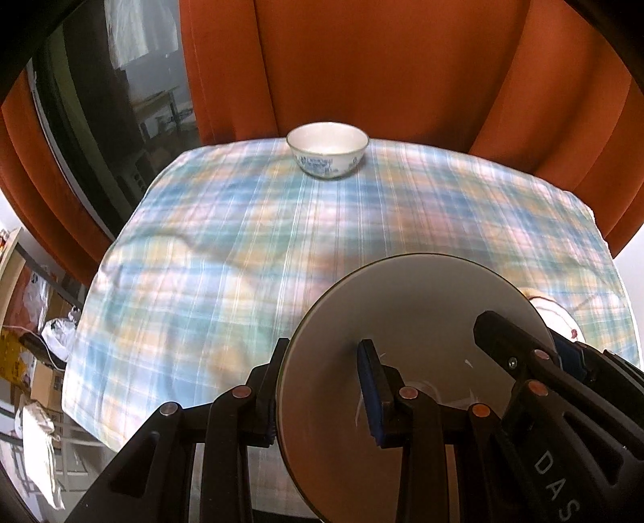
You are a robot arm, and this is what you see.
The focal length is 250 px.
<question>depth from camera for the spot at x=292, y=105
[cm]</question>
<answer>39.1</answer>
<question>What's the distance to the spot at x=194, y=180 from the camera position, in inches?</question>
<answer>15.2</answer>
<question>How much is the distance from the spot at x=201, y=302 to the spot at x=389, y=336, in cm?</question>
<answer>22.4</answer>
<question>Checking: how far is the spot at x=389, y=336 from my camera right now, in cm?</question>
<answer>11.6</answer>
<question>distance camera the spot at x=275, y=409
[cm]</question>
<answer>7.3</answer>
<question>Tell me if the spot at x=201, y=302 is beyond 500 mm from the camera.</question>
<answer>no</answer>
